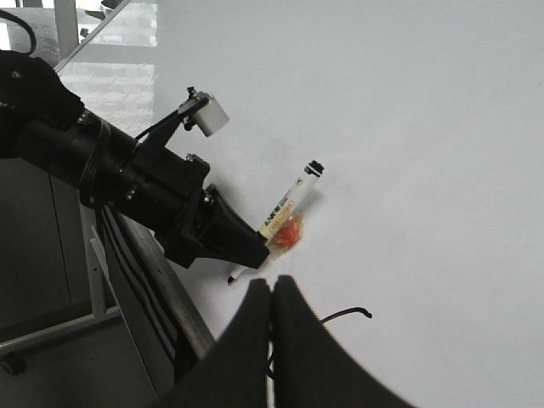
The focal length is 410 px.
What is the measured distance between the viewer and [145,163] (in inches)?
12.65

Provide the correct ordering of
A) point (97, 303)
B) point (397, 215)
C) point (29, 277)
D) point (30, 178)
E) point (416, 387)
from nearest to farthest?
point (416, 387) < point (397, 215) < point (30, 178) < point (29, 277) < point (97, 303)

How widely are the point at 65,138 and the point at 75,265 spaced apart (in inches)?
41.26

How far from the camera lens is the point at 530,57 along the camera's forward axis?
0.354 meters

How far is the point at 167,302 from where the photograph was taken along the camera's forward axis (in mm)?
422

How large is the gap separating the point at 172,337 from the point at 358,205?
1.207 ft

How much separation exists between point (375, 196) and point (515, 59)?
0.166m

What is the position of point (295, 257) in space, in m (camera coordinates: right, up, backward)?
(0.018, -0.057, -0.380)

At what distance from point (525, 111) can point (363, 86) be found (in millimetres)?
154

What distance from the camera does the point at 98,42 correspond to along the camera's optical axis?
0.831 meters

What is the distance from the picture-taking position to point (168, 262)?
456 millimetres

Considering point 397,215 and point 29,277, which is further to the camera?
point 29,277

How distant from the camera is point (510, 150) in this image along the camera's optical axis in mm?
327

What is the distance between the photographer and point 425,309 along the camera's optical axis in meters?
0.304

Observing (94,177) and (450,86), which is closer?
(94,177)

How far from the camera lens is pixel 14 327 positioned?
1.256 m

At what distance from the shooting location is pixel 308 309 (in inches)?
3.63

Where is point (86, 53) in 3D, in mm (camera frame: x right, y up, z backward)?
(-377, 281, -836)

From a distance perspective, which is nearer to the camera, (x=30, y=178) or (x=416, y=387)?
(x=416, y=387)

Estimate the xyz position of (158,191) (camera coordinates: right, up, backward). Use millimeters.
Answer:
(-91, 3, -325)

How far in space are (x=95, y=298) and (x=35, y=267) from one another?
205 millimetres

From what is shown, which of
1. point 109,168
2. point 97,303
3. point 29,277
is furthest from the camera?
point 97,303

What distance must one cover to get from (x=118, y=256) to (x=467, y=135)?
2.121 feet
